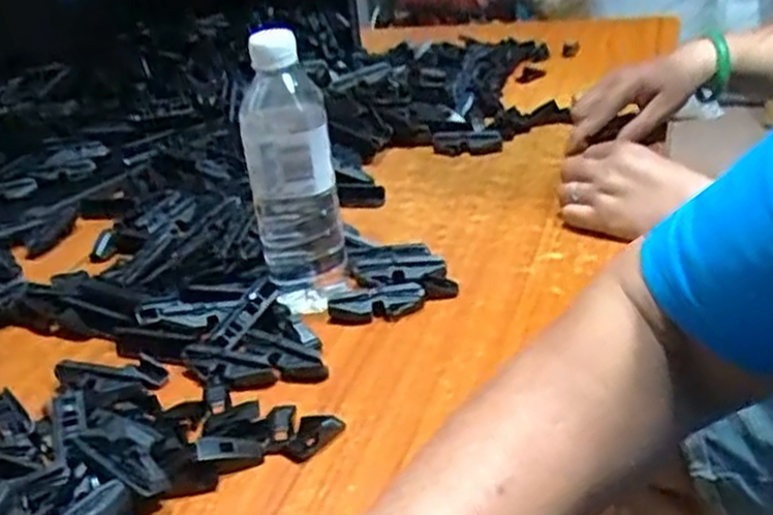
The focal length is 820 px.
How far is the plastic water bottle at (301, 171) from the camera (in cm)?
60.7
